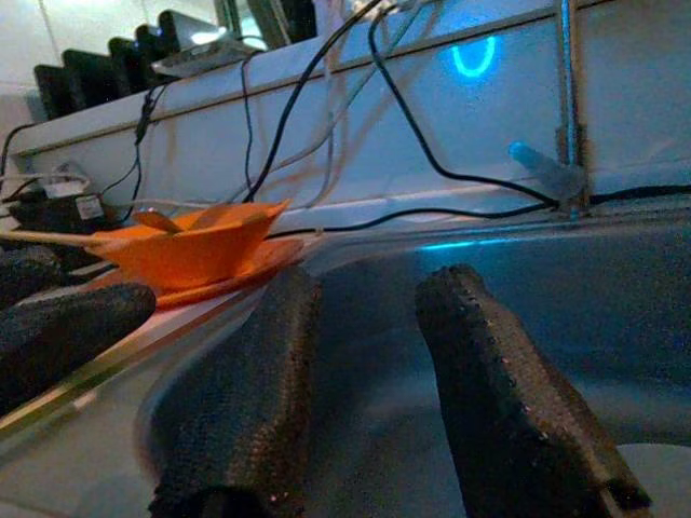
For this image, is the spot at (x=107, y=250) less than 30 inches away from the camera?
yep
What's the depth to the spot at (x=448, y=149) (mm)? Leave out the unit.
488
